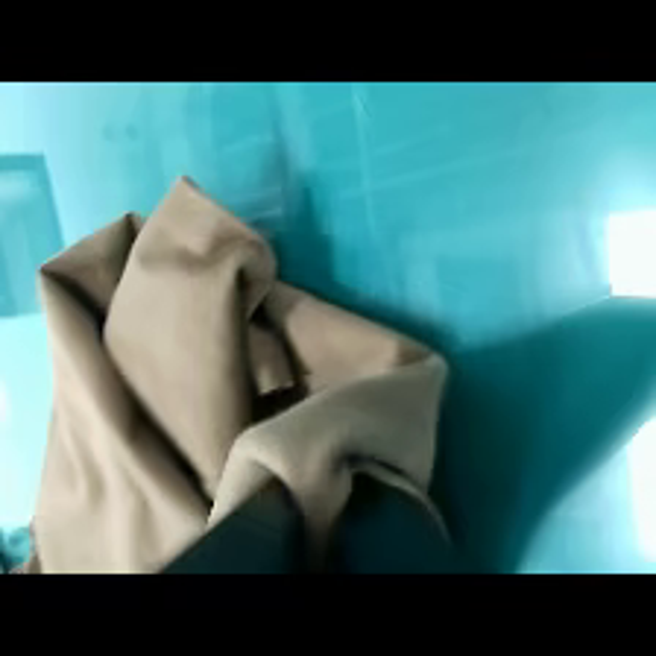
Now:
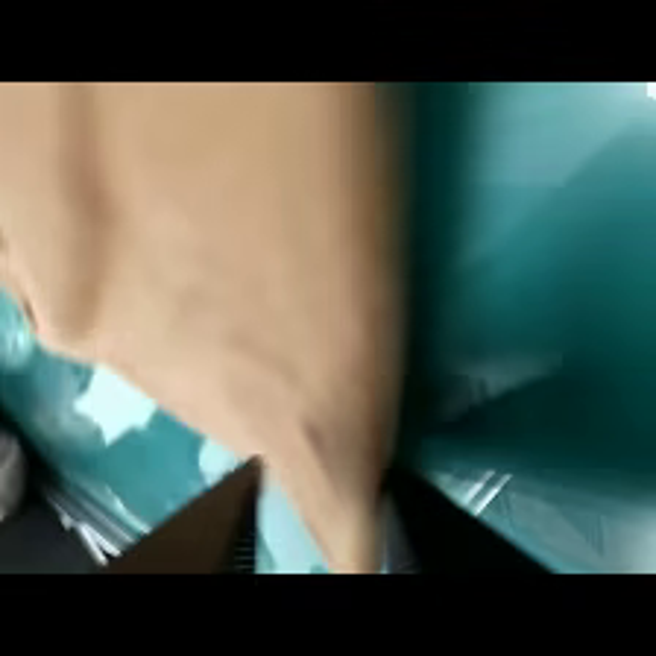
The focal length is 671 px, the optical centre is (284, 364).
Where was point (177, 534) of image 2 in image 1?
on the gripper
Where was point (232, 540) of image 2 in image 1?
on the gripper
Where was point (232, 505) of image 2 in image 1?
on the gripper
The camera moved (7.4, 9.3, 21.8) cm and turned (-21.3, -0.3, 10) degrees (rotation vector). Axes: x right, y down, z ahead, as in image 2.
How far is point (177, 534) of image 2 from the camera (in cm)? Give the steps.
Match in image 1: it moves with the camera, so can't triangulate
Depth ≈ 14.2 cm
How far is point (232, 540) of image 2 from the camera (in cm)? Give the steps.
Match in image 1: it moves with the camera, so can't triangulate
Depth ≈ 15.6 cm
